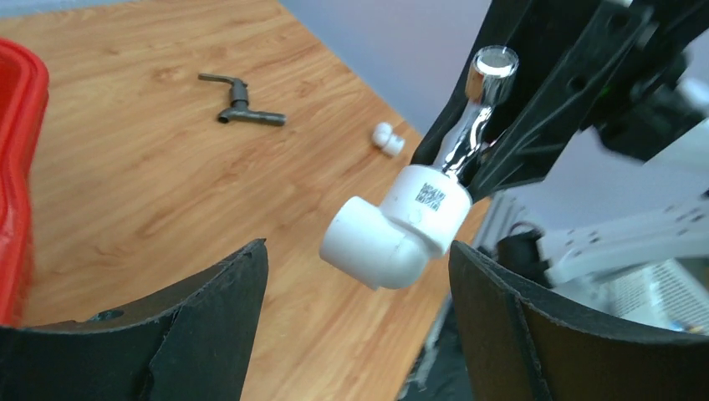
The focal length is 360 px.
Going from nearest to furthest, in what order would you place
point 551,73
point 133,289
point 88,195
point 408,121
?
point 551,73
point 133,289
point 88,195
point 408,121

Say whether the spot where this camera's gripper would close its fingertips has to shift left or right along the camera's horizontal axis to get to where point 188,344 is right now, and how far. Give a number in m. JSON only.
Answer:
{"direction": "left", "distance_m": 0.037}

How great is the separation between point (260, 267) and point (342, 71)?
705 mm

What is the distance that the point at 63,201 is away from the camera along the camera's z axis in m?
0.388

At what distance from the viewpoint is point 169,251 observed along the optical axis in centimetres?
41.4

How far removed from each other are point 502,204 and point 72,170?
2.490ft

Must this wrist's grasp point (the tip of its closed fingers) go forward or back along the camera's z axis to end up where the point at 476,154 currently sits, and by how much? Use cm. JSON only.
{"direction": "forward", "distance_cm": 3.3}

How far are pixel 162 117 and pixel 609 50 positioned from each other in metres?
0.518

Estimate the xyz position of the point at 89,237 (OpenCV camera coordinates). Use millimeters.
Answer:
(-291, 36, 382)

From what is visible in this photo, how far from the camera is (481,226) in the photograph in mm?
727

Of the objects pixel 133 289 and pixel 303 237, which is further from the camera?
pixel 303 237

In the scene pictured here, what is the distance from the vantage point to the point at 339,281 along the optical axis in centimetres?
50.4

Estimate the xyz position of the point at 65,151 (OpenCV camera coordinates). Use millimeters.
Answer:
(-344, -61, 416)

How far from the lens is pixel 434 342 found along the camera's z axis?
52.6 centimetres

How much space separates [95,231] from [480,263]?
42.6 centimetres

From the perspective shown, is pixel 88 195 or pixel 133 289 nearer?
pixel 133 289

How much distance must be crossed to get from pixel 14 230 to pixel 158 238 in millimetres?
273

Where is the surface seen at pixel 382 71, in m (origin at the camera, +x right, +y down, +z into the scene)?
(0.049, -0.304, 0.827)

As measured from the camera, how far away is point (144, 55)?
1.774 ft

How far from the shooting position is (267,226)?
0.493m

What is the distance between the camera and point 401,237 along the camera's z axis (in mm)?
153

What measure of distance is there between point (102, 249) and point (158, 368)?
0.396 metres

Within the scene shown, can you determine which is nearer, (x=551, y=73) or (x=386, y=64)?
(x=551, y=73)

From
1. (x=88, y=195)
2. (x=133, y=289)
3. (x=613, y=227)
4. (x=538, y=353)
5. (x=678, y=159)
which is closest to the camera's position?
(x=538, y=353)

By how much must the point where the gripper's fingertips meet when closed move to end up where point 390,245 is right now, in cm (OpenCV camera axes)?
(1.4, 0.0, 0.3)

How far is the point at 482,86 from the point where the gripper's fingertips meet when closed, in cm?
10.5

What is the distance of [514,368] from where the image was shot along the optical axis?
0.086 meters
